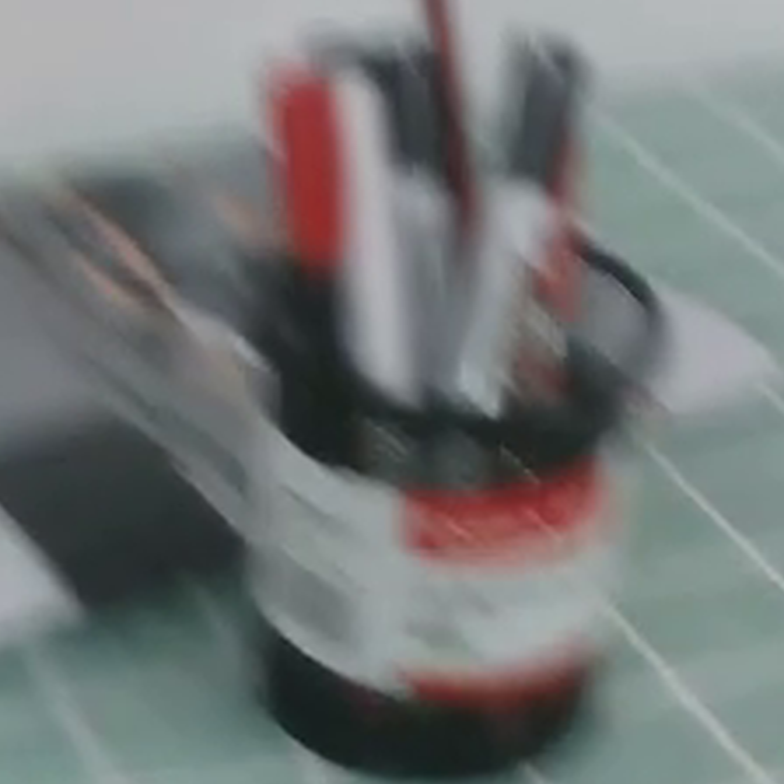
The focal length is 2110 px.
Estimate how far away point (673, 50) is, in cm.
77.9
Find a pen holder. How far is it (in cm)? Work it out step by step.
Pixel: (435, 540)
Endpoints: (252, 488), (621, 525)
Size in pixels = √((621 - 252)² + (525 - 488)²) = 371 px
True size ≈ 8.3 cm
Depth = focal length × true size / size in pixels = 2110 × 8.3 / 371 = 47.2 cm
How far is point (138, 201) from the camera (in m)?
0.72
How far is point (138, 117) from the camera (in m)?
0.73
